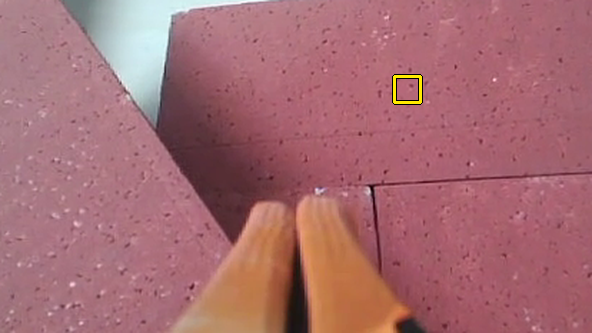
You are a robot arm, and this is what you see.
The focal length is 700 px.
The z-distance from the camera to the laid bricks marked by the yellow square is 35.4 cm.
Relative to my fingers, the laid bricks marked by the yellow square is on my right.
